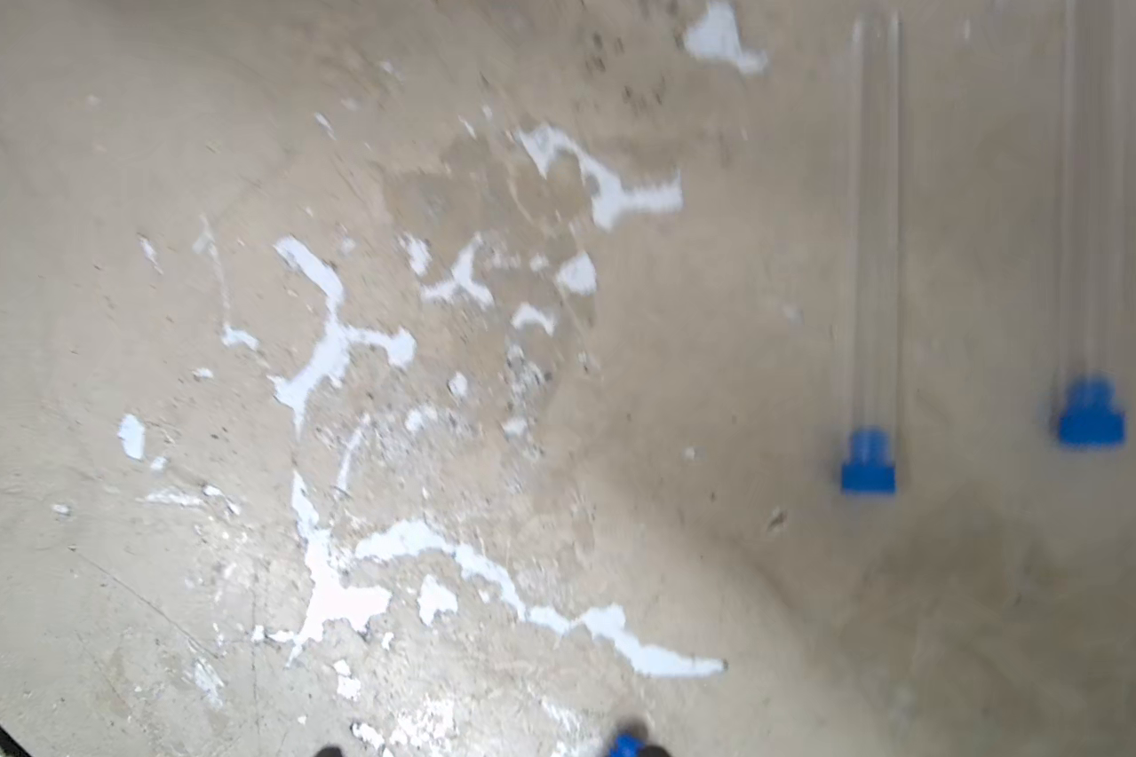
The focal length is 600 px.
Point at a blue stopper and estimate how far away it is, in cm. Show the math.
Pixel: (866, 473)
Edges: (867, 427), (867, 493)
Apparent size = 493 - 427 = 66 px
Actual size ≈ 2.1 cm
Distance = focal length · actual size / apparent size = 600 · 2.1 / 66 = 19.1 cm
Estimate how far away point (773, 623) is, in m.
0.214
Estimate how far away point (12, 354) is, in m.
0.256
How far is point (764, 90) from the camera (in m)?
0.221
